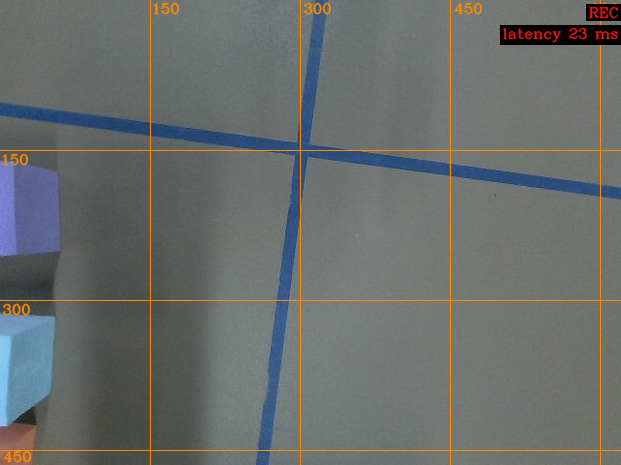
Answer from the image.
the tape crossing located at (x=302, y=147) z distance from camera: 14.1 inches
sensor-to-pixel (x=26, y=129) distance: 13.4 inches
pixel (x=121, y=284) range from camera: 13.8 inches
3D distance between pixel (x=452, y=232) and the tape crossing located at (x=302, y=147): 5.6 inches
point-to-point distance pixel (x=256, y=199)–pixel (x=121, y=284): 4.9 inches
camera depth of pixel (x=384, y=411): 14.6 inches
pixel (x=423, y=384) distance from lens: 14.7 inches
